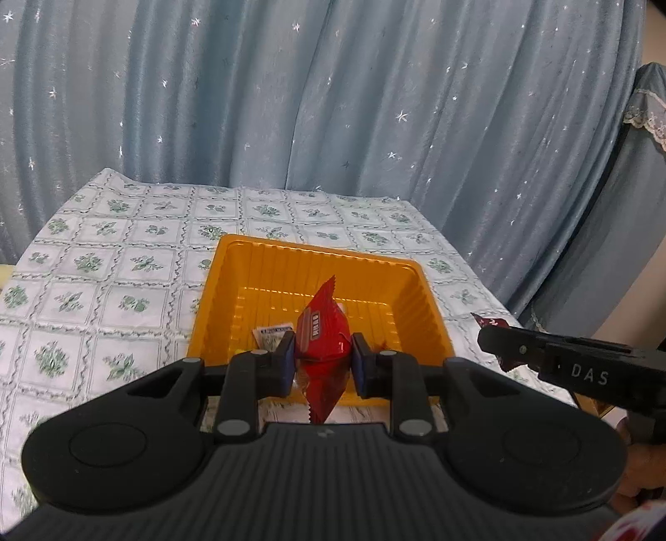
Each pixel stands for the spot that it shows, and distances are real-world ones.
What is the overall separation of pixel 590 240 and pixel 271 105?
1242 mm

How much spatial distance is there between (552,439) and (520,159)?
3.650 ft

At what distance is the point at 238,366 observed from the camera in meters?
0.089

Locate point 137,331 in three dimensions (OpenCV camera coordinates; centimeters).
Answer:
(-21.7, 7.8, 30.8)

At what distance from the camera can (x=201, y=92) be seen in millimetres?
565

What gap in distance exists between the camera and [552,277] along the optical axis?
44.16 inches

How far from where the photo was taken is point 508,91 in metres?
0.693

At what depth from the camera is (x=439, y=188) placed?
0.902 m

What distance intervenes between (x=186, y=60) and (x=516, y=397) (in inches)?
27.43

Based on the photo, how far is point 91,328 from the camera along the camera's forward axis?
28.7cm

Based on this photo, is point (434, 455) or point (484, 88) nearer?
point (434, 455)

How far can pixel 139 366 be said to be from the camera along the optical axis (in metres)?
0.277

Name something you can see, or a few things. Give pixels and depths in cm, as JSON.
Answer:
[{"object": "orange tray", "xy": [267, 266], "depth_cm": 39.6}]

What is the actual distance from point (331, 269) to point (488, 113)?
74.2 centimetres

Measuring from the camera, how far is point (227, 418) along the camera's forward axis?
0.063 metres

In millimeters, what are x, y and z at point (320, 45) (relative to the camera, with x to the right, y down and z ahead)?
(-8, -443, 519)

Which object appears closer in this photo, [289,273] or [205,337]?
[205,337]

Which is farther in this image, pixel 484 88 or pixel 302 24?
pixel 484 88
